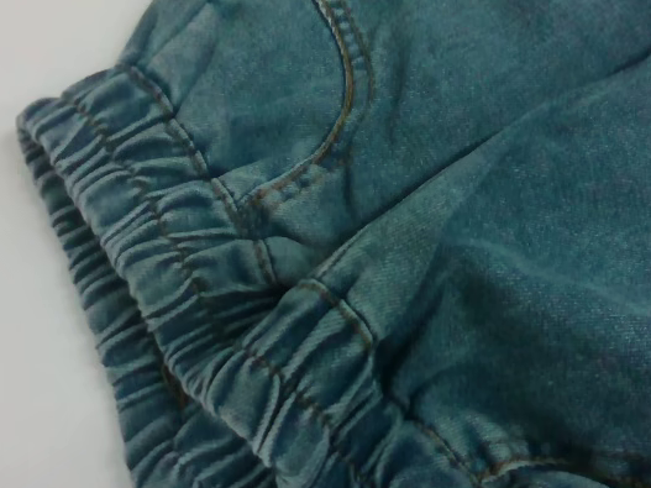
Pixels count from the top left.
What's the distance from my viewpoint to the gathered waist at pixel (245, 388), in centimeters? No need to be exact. 21
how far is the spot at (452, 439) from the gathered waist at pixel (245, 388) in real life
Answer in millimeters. 62
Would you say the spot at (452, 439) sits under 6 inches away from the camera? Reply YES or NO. NO
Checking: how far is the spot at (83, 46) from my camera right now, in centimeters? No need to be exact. 27
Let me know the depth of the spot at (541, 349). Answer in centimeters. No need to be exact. 23
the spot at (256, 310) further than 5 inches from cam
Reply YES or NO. YES
